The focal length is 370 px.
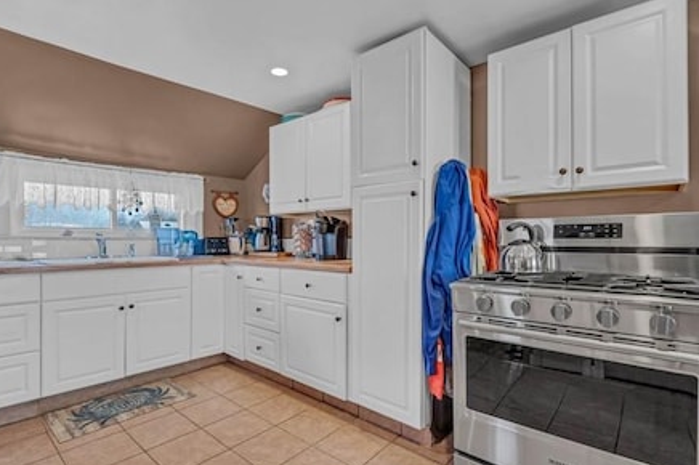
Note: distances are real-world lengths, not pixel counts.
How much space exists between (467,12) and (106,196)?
3.07 meters

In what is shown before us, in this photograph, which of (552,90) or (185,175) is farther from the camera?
(185,175)

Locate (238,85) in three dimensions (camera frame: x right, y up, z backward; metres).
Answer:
(-0.84, 1.10, -2.81)

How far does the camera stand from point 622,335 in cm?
124

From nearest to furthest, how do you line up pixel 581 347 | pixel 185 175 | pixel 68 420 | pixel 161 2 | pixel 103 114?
pixel 581 347, pixel 161 2, pixel 68 420, pixel 103 114, pixel 185 175

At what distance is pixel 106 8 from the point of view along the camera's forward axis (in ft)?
6.07

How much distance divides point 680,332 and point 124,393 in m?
3.03

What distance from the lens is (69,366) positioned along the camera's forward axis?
2.32m

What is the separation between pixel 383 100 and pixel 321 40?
522 mm

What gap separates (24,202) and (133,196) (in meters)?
0.76

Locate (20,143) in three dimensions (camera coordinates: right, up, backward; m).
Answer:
(-2.42, 0.65, -2.70)

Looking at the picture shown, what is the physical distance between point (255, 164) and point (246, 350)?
1951mm

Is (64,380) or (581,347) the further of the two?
(64,380)

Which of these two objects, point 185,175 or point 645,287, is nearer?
point 645,287

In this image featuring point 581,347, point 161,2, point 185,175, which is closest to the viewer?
point 581,347

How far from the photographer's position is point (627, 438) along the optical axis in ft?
4.06

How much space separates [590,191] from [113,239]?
349 cm

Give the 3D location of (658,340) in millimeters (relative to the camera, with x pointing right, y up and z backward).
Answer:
(963, -340, -1186)

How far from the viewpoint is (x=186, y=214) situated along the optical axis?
3631 millimetres

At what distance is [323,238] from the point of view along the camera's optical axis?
2.73 meters

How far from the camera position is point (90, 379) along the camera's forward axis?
7.88 ft

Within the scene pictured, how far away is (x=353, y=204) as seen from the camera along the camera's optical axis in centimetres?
220

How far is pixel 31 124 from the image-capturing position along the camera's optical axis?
2.62 metres
